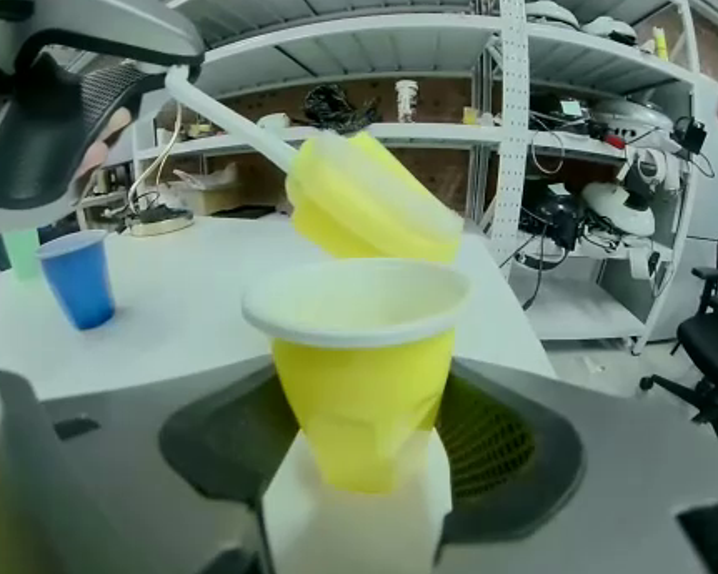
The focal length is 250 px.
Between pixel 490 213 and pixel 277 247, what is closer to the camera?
pixel 277 247

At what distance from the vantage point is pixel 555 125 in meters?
0.688

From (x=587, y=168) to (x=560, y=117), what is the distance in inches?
31.21

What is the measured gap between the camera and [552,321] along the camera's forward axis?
1115mm

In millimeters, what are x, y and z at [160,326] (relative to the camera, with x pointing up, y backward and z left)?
(-42, -197, 176)

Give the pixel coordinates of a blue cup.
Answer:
[79, 278]

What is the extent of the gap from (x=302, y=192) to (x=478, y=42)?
1.216m

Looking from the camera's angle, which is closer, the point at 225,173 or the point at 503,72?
the point at 503,72

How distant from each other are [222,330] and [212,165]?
208.3cm

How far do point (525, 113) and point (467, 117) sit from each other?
0.283m

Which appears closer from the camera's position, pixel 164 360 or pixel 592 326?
pixel 164 360

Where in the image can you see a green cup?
(19,250)

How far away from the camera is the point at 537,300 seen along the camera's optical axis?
4.213 ft

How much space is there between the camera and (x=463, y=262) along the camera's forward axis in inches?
13.07

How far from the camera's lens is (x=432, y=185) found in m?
1.445

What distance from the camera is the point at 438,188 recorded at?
56.79 inches

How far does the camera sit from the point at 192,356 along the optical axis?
0.562 feet

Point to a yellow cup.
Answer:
(359, 368)

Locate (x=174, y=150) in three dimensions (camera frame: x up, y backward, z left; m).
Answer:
(0.668, -1.030, 0.989)

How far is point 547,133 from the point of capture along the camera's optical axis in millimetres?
668
